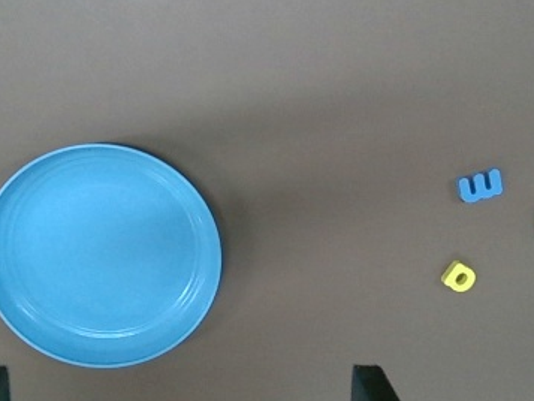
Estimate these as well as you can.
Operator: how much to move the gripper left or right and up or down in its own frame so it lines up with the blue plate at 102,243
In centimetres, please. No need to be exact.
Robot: 9 centimetres left, 4 centimetres down.
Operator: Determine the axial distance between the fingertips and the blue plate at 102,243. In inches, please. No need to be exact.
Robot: 13 inches.
